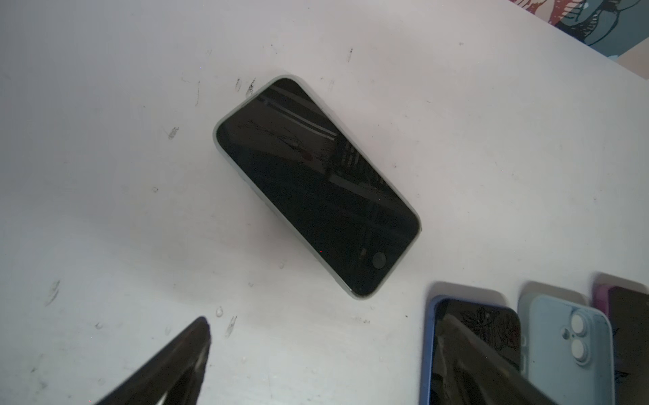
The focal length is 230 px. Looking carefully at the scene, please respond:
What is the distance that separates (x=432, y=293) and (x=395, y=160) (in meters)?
0.099

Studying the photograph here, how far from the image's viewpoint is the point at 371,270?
15.4 cm

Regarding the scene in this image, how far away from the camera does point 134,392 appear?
2.39 inches

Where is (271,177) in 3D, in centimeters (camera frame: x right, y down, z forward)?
(-3.5, -1.3, 15.3)

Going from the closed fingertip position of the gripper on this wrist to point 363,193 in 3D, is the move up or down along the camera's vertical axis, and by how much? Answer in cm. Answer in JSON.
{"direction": "up", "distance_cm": 5.4}

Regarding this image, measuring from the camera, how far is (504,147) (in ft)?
0.682

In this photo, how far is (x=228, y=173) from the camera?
6.25 inches

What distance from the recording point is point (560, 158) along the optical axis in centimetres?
21.8

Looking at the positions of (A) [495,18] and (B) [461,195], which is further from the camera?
(A) [495,18]

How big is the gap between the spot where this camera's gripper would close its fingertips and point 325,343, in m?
0.067

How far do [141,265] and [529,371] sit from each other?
0.923 feet

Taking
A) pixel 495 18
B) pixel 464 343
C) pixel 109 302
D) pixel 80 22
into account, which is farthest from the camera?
pixel 495 18

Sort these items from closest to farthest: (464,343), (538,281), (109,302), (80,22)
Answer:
1. (464,343)
2. (109,302)
3. (80,22)
4. (538,281)

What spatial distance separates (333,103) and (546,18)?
28.7cm

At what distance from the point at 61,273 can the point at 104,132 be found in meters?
0.083

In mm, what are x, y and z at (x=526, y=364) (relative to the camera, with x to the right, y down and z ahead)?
(155, 119, 173)

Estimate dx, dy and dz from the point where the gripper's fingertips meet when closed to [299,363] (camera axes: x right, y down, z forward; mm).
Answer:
(-15, 48, 49)

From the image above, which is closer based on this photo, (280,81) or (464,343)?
(464,343)

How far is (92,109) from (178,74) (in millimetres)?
58

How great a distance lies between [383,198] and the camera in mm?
166

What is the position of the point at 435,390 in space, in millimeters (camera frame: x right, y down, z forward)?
(74, 119, 150)

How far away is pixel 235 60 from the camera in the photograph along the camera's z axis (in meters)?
0.175

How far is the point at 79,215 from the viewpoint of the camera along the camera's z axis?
13.7cm

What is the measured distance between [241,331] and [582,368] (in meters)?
0.265

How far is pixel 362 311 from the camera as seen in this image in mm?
158

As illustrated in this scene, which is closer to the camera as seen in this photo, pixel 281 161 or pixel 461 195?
pixel 281 161

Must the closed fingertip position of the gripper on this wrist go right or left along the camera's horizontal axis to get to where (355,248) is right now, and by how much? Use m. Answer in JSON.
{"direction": "right", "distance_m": 0.022}
